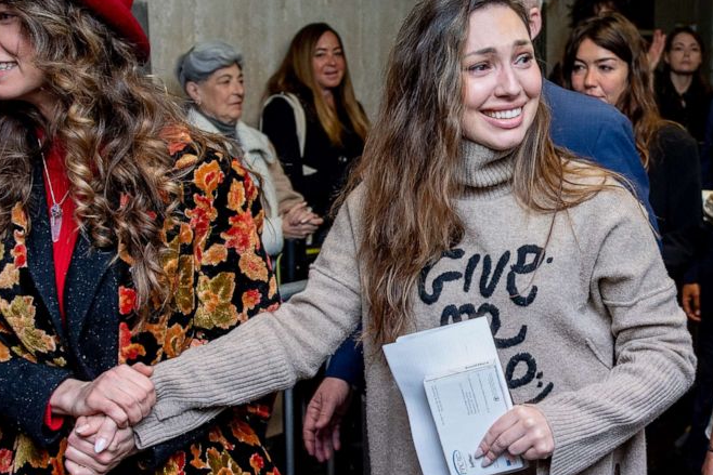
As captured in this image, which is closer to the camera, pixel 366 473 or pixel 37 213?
pixel 37 213

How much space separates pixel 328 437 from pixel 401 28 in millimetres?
918

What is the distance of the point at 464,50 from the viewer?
1.94m

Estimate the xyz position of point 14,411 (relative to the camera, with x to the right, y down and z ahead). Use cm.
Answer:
(-61, 31, 185)

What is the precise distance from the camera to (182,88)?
16.5ft

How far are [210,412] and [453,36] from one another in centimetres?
83

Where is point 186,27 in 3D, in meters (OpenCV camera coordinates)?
(-0.85, -1.05, 5.22)

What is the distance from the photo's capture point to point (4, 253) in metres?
1.92

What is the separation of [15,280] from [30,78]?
14.9 inches

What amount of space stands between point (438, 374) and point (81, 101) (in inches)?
32.8

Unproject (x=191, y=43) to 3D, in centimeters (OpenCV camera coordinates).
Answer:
(-83, -98, 525)

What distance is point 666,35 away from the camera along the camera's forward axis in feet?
32.8

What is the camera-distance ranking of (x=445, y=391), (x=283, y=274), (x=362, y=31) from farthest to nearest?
(x=362, y=31) → (x=283, y=274) → (x=445, y=391)

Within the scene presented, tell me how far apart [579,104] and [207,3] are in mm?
3189

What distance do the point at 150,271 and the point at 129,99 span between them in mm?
353

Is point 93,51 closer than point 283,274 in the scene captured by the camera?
Yes

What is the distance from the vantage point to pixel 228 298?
2016 millimetres

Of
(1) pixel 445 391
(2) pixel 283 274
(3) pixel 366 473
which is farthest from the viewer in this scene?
(2) pixel 283 274

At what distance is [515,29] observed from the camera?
6.42 feet

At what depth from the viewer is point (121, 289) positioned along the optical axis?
6.20ft

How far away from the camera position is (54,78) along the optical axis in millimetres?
1915

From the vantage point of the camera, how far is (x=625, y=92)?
13.3 ft

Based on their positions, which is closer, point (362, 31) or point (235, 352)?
point (235, 352)
